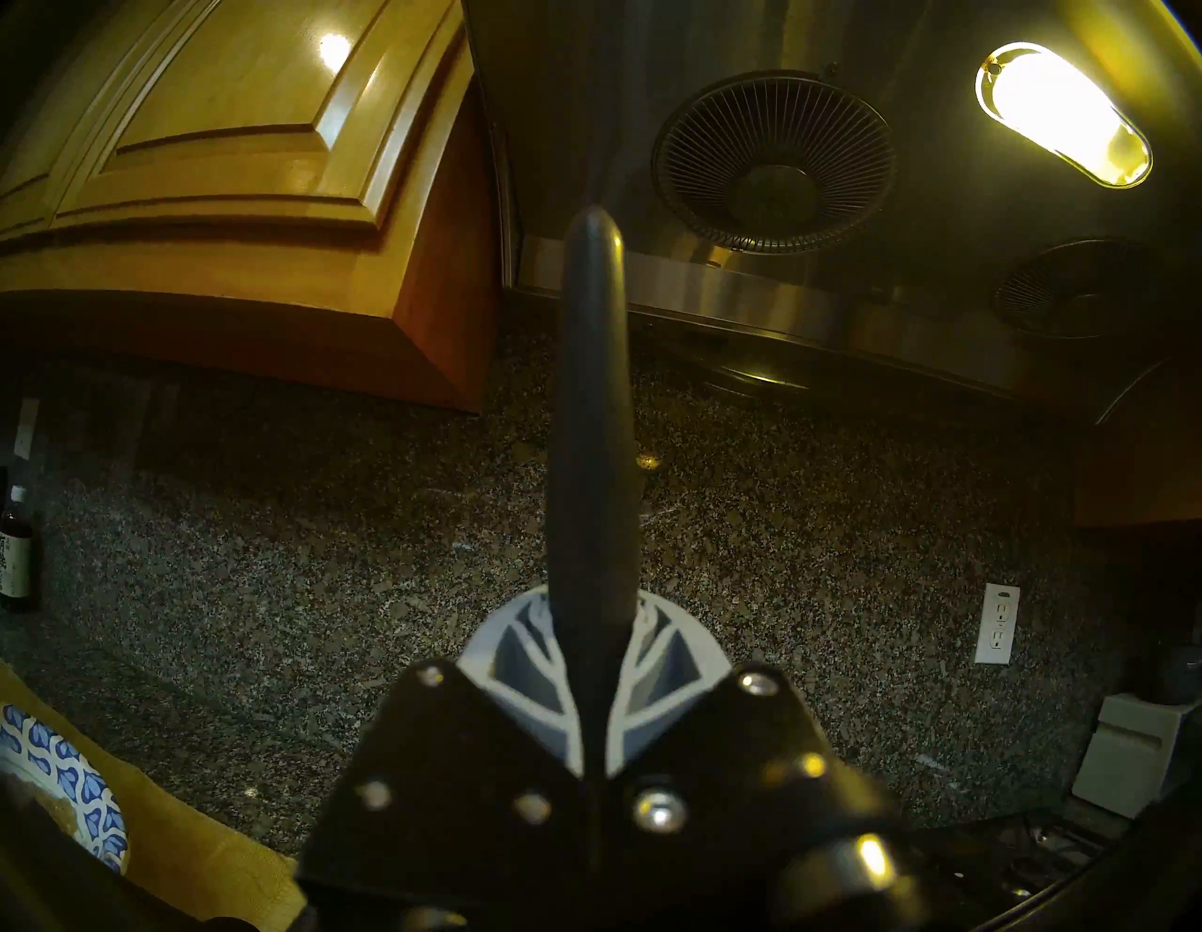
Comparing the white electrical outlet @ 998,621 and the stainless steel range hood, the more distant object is the white electrical outlet.
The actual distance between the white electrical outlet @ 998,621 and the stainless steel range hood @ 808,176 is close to 640 millimetres.
